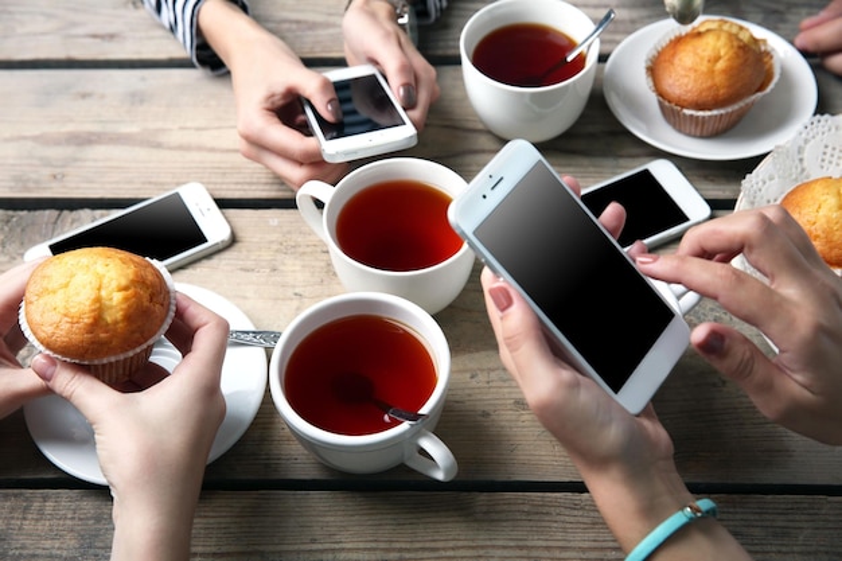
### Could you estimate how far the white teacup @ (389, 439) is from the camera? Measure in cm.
55.8

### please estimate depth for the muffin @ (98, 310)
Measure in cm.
57.7

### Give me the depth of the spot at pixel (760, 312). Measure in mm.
560

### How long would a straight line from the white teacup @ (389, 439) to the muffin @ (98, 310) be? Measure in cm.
15.4

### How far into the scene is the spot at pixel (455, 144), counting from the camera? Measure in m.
0.745

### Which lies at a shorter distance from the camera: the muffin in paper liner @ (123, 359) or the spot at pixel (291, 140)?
muffin in paper liner @ (123, 359)

